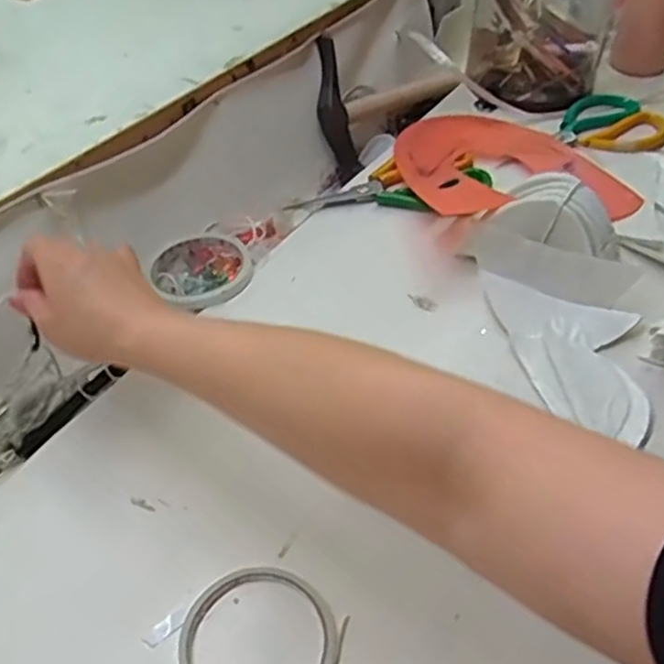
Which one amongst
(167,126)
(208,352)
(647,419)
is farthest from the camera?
(167,126)

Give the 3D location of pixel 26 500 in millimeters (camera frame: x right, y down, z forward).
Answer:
(-200, 111, 474)

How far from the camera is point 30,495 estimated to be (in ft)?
1.562

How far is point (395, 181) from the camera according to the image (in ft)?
2.377

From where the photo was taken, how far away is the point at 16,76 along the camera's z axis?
0.693 metres

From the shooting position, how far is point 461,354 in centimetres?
57.2

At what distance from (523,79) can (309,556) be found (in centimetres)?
60.3

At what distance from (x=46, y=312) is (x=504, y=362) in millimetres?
329

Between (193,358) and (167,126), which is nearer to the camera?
(193,358)

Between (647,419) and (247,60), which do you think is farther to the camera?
(247,60)

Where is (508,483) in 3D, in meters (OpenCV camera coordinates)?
(0.073, 0.063, 0.302)

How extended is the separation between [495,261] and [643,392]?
0.164m

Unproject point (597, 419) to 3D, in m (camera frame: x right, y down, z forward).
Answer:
(0.188, 0.064, 0.521)

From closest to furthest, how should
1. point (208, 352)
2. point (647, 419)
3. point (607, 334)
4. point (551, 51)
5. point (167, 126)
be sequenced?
1. point (208, 352)
2. point (647, 419)
3. point (607, 334)
4. point (167, 126)
5. point (551, 51)

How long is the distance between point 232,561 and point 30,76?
49.7cm

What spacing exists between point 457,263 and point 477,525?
36.9cm

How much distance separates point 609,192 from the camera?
2.409 ft

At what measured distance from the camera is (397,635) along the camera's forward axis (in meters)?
0.409

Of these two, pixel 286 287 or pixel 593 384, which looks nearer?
pixel 593 384

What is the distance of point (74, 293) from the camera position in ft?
1.445

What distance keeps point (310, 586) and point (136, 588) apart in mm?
104

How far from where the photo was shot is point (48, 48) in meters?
0.730

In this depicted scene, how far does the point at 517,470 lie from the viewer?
30.1 centimetres
